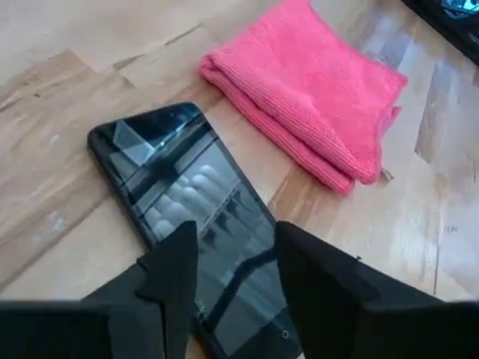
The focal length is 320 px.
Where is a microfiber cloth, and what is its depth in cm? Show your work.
Pixel: (314, 94)
Edge pixels: (242, 33), (379, 142)
Apparent size = √((379 - 242)² + (142 - 33)²) = 175 px
True size ≈ 14.1 cm
Distance = focal length × true size / apparent size = 320 × 14.1 / 175 = 25.8 cm
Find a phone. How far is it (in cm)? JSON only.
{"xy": [178, 179], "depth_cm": 19.0}
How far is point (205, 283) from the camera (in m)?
0.167
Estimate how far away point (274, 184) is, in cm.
22.8
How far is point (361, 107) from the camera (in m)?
0.273
